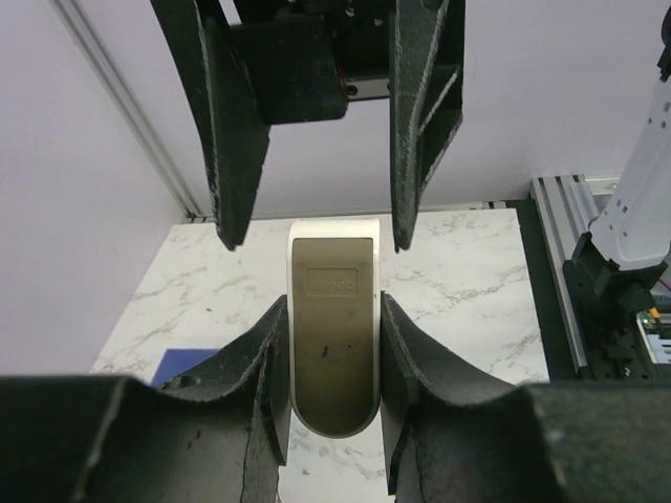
Please give distance of the beige-grey stapler-like block at [333, 254] from the bare marble at [459, 282]. Use cm.

56.6 centimetres.

how long the beige-grey stapler-like block at [333, 254] in real life
Use cm.

6.5 centimetres.

Not the length, the width: how wide is the beige-grey stapler-like block at [333, 254] in cm?

2.6 centimetres.

Could you figure out which of the bare marble at [459, 282] and the beige-grey stapler-like block at [333, 254] is farther away?

The bare marble.

